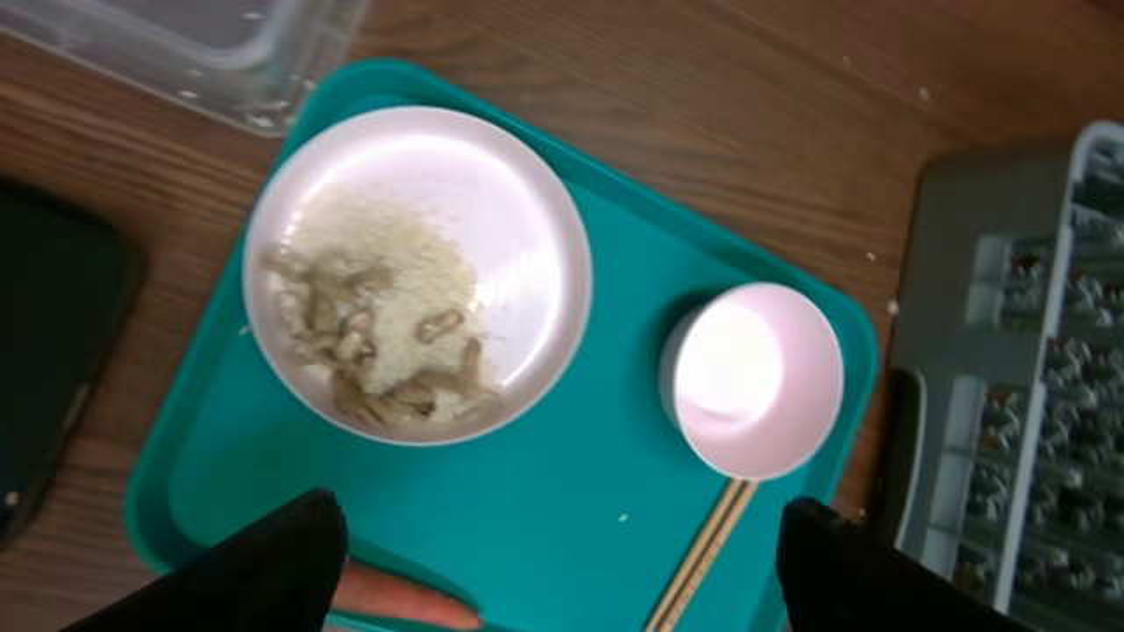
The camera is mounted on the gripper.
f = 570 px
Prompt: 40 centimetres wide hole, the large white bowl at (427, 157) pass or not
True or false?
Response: true

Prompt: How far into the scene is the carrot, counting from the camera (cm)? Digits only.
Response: 31.2

